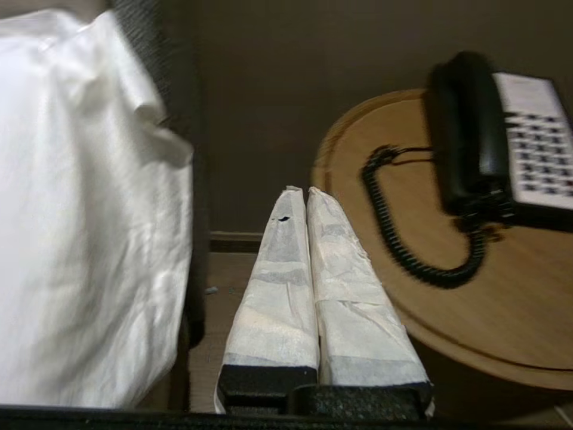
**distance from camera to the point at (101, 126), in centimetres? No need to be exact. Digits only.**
33

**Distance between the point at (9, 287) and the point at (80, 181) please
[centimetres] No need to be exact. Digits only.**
9

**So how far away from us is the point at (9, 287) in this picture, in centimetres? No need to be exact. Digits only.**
24

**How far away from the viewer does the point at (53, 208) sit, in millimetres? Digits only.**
270

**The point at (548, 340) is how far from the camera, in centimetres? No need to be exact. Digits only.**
35

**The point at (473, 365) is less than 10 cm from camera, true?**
No

